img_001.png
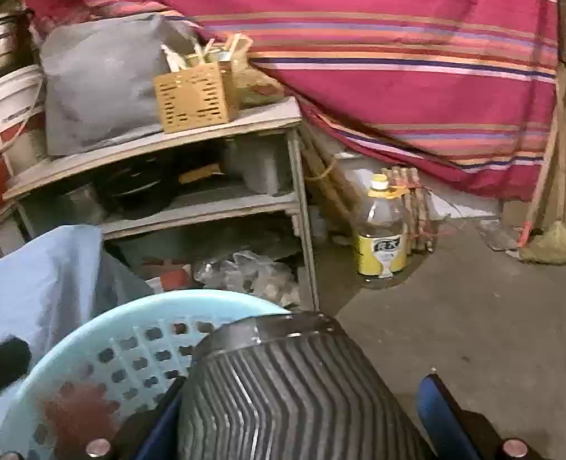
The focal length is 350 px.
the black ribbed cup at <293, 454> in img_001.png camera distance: 7 cm
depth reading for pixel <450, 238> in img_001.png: 121 cm
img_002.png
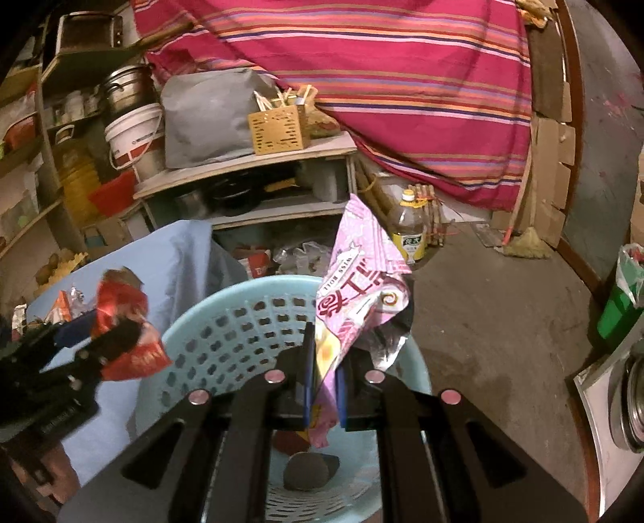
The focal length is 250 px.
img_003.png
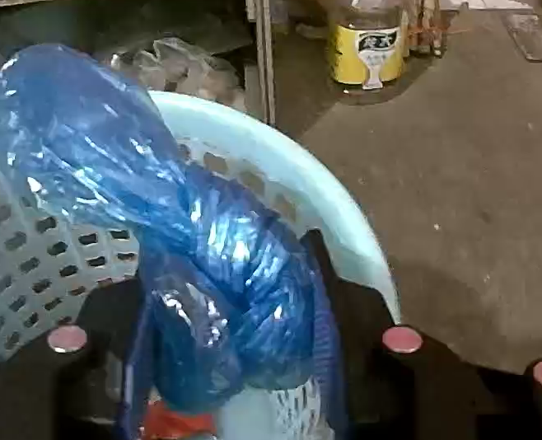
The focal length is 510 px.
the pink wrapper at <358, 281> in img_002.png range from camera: 10 cm
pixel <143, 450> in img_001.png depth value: 7 cm
